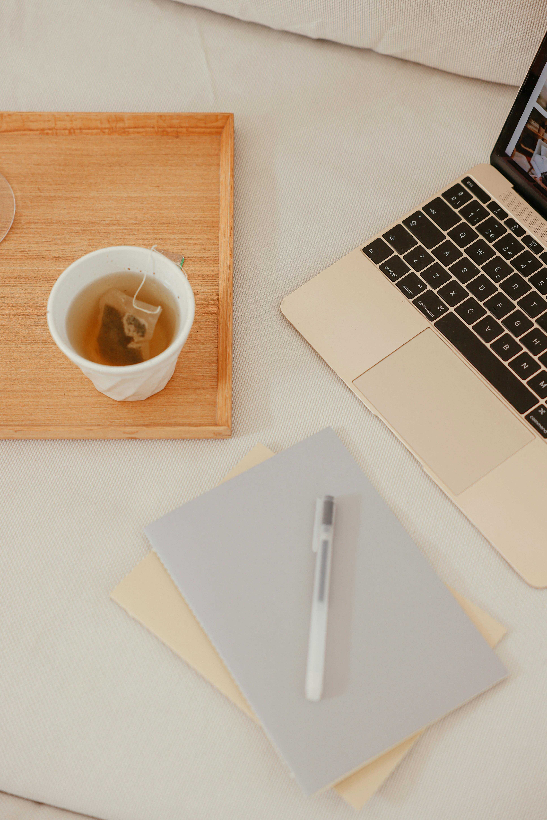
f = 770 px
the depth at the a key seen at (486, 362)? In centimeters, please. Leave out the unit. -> 58.0
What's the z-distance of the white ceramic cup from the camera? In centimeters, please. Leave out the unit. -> 48.4
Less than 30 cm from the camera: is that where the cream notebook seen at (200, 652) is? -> no
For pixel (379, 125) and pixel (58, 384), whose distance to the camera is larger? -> pixel (379, 125)
